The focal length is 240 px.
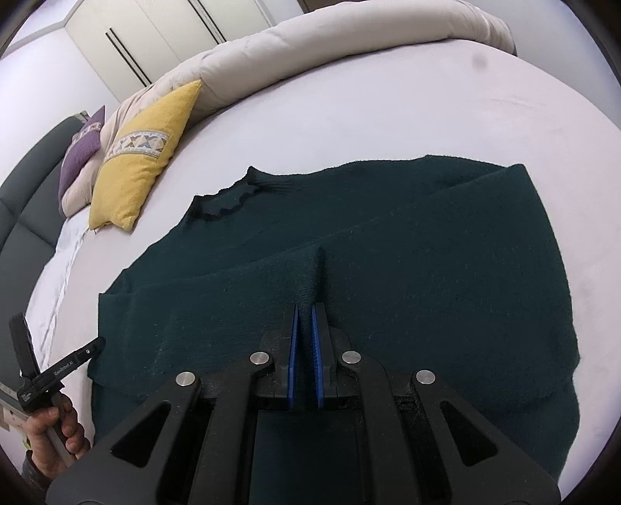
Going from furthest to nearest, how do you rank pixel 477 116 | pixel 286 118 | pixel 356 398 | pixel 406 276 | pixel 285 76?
pixel 285 76, pixel 286 118, pixel 477 116, pixel 406 276, pixel 356 398

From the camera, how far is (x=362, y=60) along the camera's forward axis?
0.426 metres

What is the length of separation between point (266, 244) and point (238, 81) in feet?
1.913

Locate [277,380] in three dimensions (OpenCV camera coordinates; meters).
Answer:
(-0.010, 0.042, 0.076)

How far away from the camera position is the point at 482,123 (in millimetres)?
202

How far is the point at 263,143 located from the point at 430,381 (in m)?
0.395

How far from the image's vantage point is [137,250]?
38.0cm

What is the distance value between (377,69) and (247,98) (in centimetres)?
39.3

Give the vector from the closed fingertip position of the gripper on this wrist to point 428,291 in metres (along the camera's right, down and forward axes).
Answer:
(0.084, -0.013, 0.026)

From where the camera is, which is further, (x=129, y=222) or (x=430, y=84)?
(x=129, y=222)

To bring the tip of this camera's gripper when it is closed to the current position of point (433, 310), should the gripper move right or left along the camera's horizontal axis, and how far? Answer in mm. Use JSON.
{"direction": "right", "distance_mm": 86}

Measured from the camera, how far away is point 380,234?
187 millimetres

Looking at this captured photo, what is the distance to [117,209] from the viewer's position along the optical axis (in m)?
0.463

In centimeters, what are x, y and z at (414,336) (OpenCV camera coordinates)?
(7.2, 5.2, 14.4)

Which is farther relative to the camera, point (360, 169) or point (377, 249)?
point (360, 169)

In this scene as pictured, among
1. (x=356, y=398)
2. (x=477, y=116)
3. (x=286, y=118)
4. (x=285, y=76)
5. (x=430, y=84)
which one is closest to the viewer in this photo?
(x=356, y=398)

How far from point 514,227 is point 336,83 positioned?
1.400 ft

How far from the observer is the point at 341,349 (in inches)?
3.74

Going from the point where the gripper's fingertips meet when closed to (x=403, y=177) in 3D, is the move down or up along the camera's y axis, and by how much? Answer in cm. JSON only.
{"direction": "up", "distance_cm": 11.8}

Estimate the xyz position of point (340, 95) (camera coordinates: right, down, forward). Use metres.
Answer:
(0.060, -0.284, 0.356)

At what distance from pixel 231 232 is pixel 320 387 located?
226 millimetres

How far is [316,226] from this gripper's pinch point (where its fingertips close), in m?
0.129

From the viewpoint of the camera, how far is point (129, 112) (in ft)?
2.538

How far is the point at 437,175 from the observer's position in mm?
203

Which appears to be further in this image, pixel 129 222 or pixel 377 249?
pixel 129 222

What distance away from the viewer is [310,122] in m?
0.342
